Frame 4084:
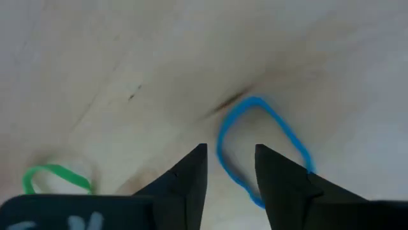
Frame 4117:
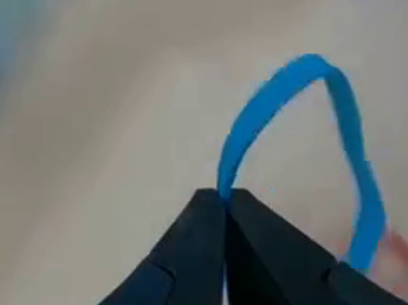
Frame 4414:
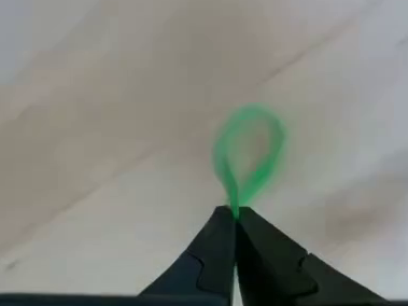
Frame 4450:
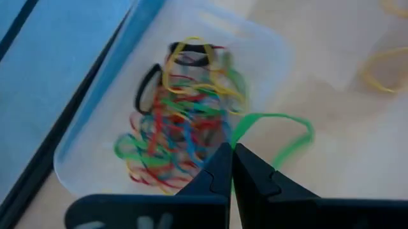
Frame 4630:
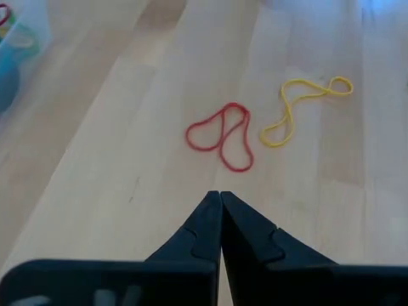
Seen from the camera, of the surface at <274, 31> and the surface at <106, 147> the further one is the surface at <274, 31>.
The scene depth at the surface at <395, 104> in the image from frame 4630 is 32.6 cm.
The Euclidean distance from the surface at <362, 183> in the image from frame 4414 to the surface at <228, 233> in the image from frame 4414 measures 6.2 cm.
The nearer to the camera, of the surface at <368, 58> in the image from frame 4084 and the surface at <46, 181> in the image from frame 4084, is the surface at <368, 58> in the image from frame 4084.
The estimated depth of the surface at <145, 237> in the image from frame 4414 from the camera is 13.1 cm.
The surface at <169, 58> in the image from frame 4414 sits 10.9 cm from the camera.
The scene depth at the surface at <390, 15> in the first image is 8.4 cm.
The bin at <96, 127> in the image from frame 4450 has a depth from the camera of 25.7 cm.
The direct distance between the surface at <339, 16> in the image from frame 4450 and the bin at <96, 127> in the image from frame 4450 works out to 31.7 cm.
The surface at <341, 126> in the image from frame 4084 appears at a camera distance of 10.5 cm.
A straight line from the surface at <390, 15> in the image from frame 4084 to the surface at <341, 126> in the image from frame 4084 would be 5.1 cm long.
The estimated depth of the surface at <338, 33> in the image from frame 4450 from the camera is 23.0 cm.
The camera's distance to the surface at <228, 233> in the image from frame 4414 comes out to 8.4 cm.
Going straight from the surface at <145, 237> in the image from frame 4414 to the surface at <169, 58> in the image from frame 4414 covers 6.6 cm.
